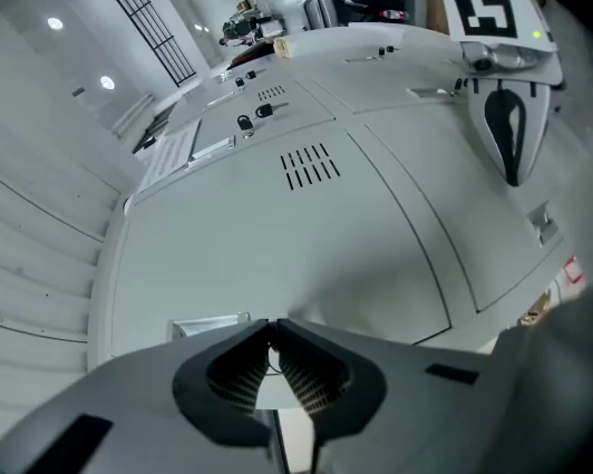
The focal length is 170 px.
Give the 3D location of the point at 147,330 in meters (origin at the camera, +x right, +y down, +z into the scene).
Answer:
(-0.181, 0.121, 0.146)

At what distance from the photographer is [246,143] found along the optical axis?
0.810 feet

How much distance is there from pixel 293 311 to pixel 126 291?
0.848ft

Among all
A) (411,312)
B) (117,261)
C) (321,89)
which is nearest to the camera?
(411,312)

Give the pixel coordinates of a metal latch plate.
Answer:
(210, 327)

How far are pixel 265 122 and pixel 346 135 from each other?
0.492 feet

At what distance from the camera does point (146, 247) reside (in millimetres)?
200

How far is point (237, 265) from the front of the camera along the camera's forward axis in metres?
0.162

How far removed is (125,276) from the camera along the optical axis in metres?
0.187

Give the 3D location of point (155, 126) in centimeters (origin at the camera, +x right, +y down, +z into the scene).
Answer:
(-388.9, -319.6, 324.0)

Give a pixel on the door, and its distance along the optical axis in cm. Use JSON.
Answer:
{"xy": [283, 239], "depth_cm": 16.6}

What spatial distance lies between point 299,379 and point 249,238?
0.440ft

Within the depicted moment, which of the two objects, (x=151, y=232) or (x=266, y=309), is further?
(x=151, y=232)

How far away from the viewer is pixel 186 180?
0.242 m

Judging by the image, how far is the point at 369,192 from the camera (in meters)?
0.170

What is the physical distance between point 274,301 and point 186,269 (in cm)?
11.5

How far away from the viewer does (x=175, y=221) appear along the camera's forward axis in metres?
0.207

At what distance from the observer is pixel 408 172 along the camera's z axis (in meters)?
0.171

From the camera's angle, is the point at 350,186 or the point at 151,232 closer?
the point at 350,186
